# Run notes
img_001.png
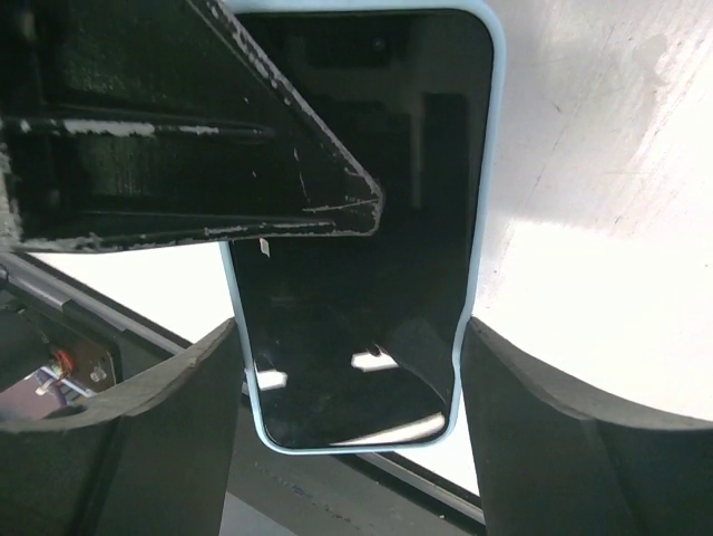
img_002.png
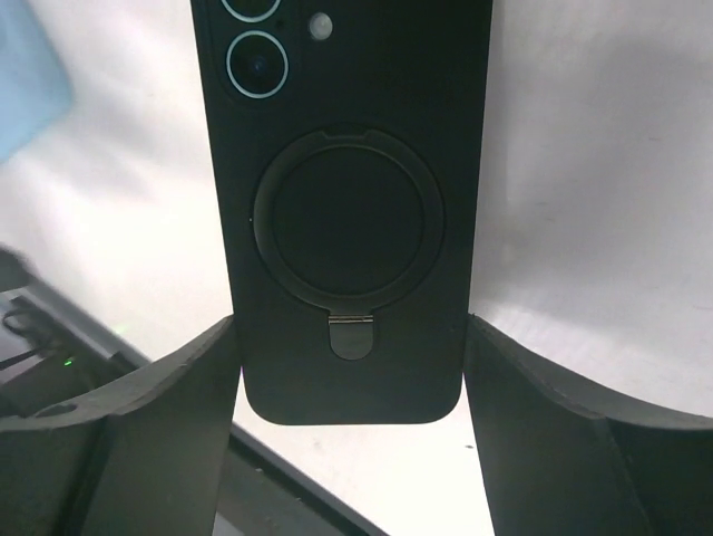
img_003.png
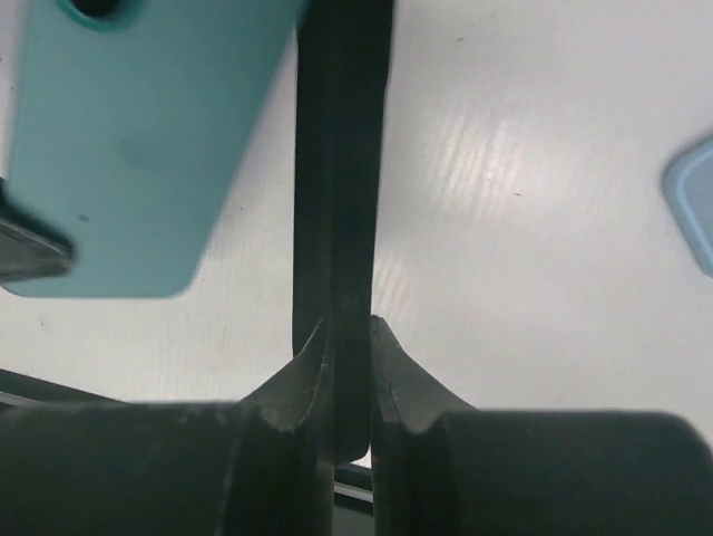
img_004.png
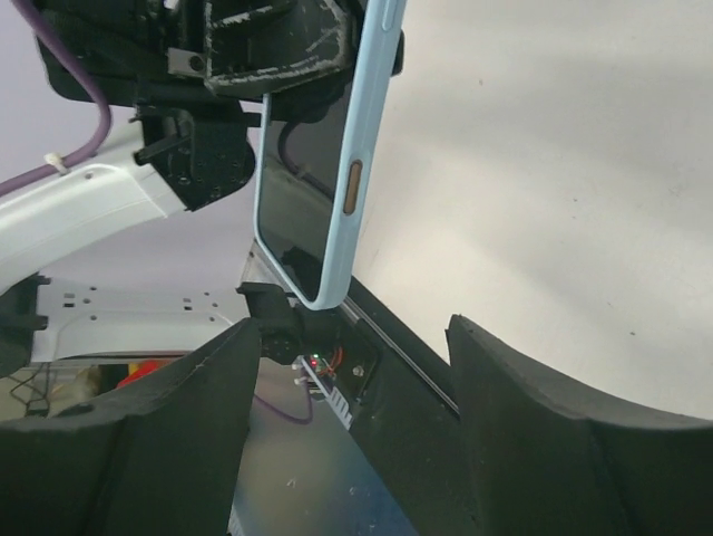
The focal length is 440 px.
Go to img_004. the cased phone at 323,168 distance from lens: 15.7 cm
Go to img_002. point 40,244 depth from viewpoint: 33.8 cm
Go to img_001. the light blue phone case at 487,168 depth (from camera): 11.4 cm
